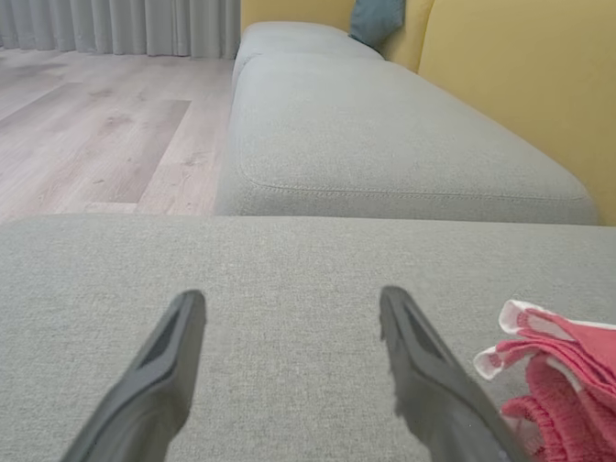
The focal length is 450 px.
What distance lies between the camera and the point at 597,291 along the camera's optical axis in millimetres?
344

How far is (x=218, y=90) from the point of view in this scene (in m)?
2.57

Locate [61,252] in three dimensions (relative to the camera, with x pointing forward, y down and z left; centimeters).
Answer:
(35.8, 1.8, 20.2)

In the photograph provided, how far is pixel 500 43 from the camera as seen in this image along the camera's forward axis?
106.6 centimetres

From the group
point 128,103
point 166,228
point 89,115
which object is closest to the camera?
point 166,228

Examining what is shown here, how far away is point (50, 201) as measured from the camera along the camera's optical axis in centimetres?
122.6

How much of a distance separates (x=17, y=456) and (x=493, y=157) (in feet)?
2.29

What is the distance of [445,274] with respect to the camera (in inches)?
13.85

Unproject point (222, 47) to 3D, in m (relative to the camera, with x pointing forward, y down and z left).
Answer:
(3.543, -1.421, 0.666)

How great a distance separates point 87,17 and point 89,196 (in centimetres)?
272.5

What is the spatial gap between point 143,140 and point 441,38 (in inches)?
43.79

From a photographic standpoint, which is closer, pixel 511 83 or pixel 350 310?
pixel 350 310

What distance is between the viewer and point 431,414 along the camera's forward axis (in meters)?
0.08

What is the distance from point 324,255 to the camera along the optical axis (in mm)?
371

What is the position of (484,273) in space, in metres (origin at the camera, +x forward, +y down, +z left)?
(0.359, 0.034, -0.140)

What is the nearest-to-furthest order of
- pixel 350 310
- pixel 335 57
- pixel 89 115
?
pixel 350 310 < pixel 335 57 < pixel 89 115

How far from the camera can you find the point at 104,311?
11.37 inches

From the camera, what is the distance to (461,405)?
0.07m

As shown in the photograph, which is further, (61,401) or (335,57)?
(335,57)

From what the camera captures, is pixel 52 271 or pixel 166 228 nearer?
pixel 52 271

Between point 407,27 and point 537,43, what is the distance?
84.0 cm

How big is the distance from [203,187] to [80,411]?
3.991 feet

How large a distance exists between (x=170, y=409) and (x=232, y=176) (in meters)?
0.60
